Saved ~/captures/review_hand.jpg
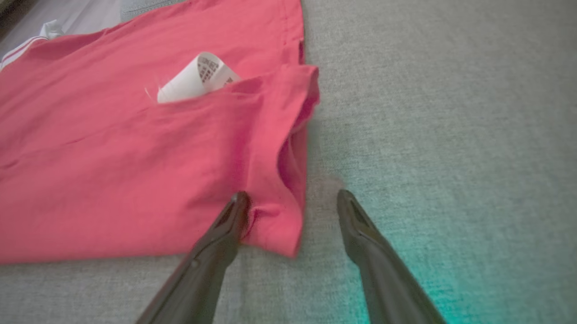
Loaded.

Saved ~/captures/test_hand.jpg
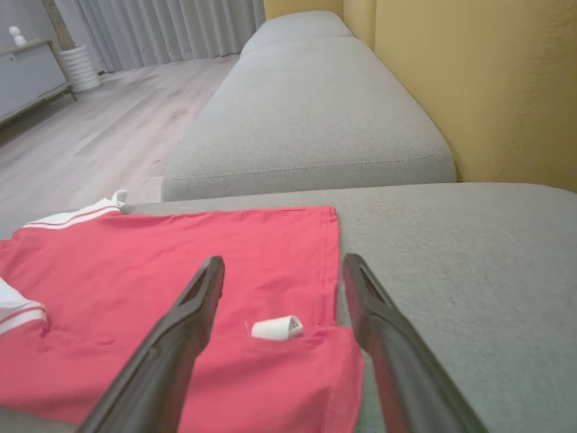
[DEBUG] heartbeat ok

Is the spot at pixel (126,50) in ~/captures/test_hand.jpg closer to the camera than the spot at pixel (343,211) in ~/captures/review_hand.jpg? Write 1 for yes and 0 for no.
0
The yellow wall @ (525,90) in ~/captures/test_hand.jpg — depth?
Around 417 mm.
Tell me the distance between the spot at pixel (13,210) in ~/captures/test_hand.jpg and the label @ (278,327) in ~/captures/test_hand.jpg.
Around 1550 mm.
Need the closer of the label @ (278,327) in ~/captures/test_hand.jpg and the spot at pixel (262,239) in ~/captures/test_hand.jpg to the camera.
The label @ (278,327) in ~/captures/test_hand.jpg.
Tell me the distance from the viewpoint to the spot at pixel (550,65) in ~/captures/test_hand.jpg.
Around 384 mm.
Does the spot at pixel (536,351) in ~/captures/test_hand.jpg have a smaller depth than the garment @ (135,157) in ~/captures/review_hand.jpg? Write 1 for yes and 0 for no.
0
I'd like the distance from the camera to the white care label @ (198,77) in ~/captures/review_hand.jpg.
Around 101 mm.
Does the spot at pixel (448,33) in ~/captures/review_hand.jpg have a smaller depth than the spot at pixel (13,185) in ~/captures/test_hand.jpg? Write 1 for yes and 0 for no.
1
